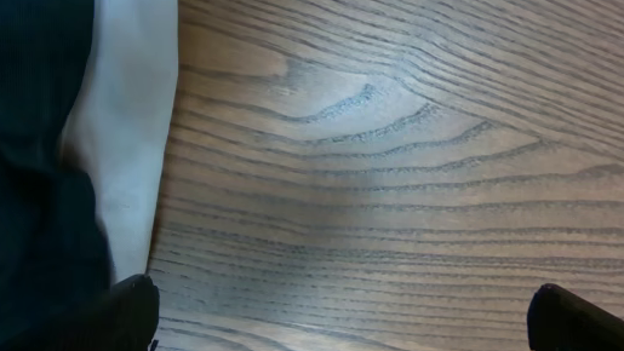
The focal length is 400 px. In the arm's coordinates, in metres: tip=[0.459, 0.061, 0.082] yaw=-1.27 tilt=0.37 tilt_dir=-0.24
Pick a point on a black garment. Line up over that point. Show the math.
Black garment: at (32, 242)
Going straight down, the gripper lands at: (307, 205)
Gap right in the picture ≈ -0.098 m
Gap up in the picture ≈ -0.001 m
Picture right, in the arm's axes = (cos(yaw), sin(yaw)) = (cos(-1.27), sin(-1.27)) = (0.296, -0.955)
Picture up, in the arm's axes = (-sin(yaw), cos(yaw)) = (0.955, 0.296)
Move = gap right · picture right + gap up · picture up = -0.098 · (0.296, -0.955) + (-0.001) · (0.955, 0.296) = (-0.030, 0.093) m
New position = tip + move = (0.459, 0.061) + (-0.030, 0.093) = (0.429, 0.154) m
Distance to move = √((-0.030)² + 0.093²) = 0.098 m
Already lined up (within 0.02 m)? 0.098 ≥ 0.02, so no
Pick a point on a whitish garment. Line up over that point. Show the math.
Whitish garment: at (115, 134)
Going straight down, the gripper lands at: (307, 205)
Gap right in the picture ≈ -0.071 m
Gap up in the picture ≈ 0.035 m
Picture right, in the arm's axes = (cos(yaw), sin(yaw)) = (cos(-1.27), sin(-1.27)) = (0.296, -0.955)
Picture up, in the arm's axes = (-sin(yaw), cos(yaw)) = (0.955, 0.296)
Move = gap right · picture right + gap up · picture up = -0.071 · (0.296, -0.955) + 0.035 · (0.955, 0.296) = (0.012, 0.078) m
New position = tip + move = (0.459, 0.061) + (0.012, 0.078) = (0.471, 0.139) m
Distance to move = √(0.012² + 0.078²) = 0.079 m
Already lined up (within 0.02 m)? 0.079 ≥ 0.02, so no
